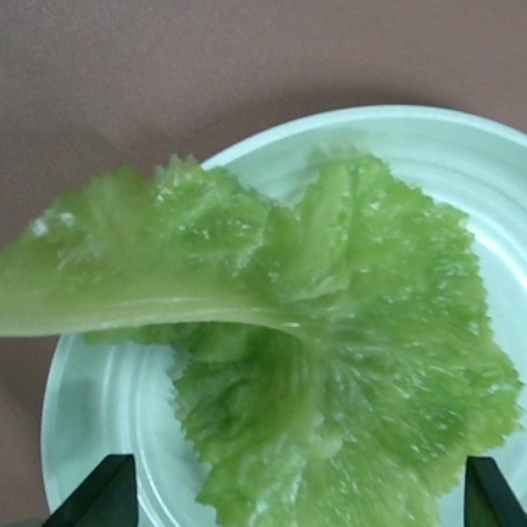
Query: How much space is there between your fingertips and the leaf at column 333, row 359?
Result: Approximately 4.0 centimetres.
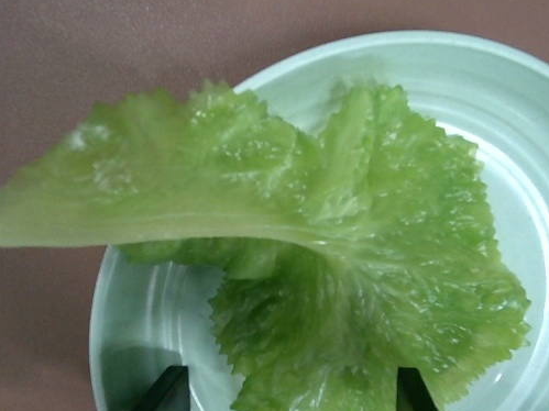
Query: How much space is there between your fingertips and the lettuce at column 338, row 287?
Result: Approximately 6.1 centimetres.
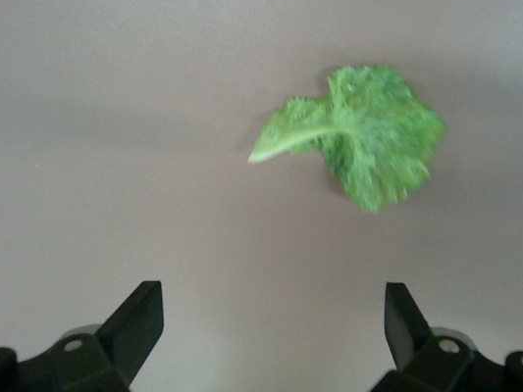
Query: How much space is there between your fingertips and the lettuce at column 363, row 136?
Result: Approximately 21.0 centimetres.
